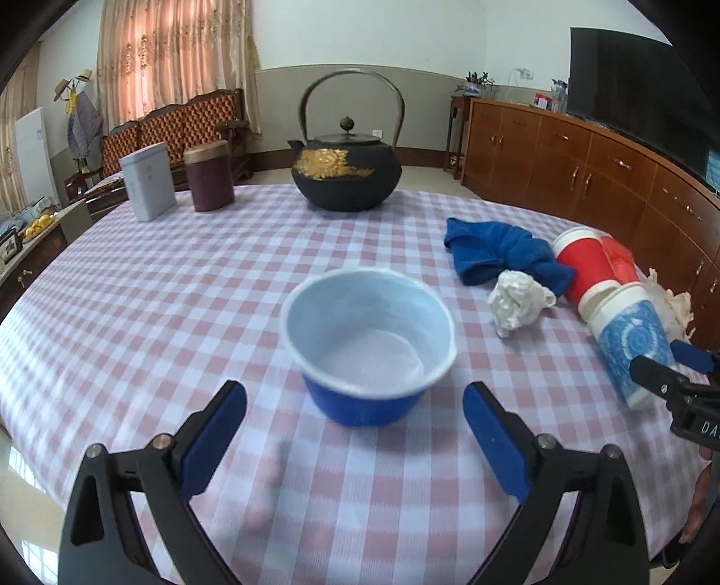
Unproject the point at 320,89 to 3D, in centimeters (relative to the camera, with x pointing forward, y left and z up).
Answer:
(177.2, 26.9, 182.7)

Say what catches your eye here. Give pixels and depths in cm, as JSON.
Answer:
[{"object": "white tin", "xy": [149, 182], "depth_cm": 32.8}, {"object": "brown canister", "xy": [209, 178], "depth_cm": 33.0}, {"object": "black iron teapot", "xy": [346, 176], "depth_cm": 28.6}, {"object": "small blue cup", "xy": [367, 341], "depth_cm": 17.6}]

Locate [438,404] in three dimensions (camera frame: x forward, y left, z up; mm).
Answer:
(145, -50, -56)

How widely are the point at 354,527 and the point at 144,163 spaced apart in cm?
51.5

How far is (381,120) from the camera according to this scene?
6.640 feet

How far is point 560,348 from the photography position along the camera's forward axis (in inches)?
6.72

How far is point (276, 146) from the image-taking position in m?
2.093

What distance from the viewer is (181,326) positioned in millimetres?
187

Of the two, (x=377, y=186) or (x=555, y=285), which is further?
(x=377, y=186)

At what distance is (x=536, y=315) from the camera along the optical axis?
0.174 meters

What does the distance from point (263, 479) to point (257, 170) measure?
8.592 ft

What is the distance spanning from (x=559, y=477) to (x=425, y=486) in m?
0.078

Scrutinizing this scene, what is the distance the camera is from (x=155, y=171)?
0.332 metres

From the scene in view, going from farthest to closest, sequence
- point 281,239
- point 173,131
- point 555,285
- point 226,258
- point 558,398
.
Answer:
1. point 173,131
2. point 281,239
3. point 226,258
4. point 555,285
5. point 558,398

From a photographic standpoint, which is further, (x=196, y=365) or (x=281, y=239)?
(x=281, y=239)

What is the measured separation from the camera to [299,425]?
13.6 centimetres

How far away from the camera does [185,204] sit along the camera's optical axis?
39.7 centimetres

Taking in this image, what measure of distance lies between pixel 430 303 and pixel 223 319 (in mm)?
149
